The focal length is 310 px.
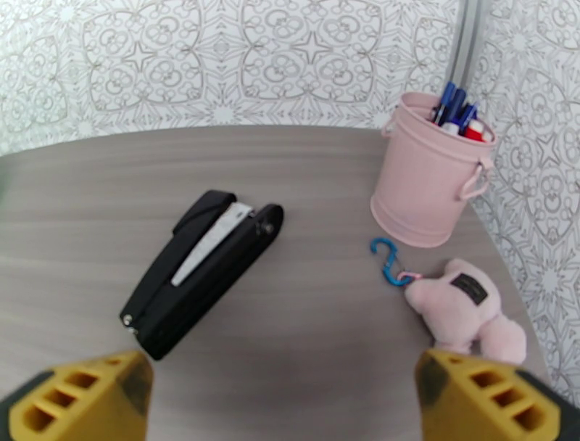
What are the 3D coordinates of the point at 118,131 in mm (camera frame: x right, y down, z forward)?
(-273, -147, 415)

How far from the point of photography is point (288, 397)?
166mm

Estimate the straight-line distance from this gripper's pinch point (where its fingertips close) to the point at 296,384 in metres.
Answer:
0.10

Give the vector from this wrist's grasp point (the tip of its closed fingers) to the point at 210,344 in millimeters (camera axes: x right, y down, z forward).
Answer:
(-54, 33, 99)

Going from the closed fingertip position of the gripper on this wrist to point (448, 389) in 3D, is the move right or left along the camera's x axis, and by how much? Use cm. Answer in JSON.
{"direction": "right", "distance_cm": 4.5}

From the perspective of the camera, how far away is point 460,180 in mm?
210

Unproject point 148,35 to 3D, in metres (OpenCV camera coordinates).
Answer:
(-0.192, -0.257, 0.319)

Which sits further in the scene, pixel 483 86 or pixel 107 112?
pixel 107 112

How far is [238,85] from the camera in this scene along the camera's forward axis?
1.284 feet

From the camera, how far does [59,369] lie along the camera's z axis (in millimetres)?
62

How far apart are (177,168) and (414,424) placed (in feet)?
1.10

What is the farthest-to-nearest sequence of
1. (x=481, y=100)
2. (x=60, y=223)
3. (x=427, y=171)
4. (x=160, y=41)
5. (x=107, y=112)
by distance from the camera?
(x=107, y=112)
(x=481, y=100)
(x=160, y=41)
(x=60, y=223)
(x=427, y=171)

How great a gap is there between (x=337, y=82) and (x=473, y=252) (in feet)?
0.96

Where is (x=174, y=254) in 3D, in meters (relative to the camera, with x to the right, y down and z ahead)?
(-0.082, 0.023, 0.208)

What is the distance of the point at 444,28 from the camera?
1.099 ft

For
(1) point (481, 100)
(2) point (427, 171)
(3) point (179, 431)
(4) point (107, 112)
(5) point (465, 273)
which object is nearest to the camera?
(3) point (179, 431)

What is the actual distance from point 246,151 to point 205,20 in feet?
0.64

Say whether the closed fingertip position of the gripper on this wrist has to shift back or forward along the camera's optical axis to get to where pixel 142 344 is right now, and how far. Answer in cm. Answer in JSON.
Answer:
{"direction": "forward", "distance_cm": 6.7}

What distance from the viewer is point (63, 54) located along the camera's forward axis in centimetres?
29.9

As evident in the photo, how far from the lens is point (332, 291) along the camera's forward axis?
225mm

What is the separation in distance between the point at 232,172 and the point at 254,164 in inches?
1.10

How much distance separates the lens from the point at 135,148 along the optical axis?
359mm

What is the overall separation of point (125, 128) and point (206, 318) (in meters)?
0.36

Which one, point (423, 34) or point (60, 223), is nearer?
point (60, 223)

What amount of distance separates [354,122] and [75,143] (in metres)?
0.45

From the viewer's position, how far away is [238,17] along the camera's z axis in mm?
323

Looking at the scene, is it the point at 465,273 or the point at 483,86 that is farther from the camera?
the point at 483,86
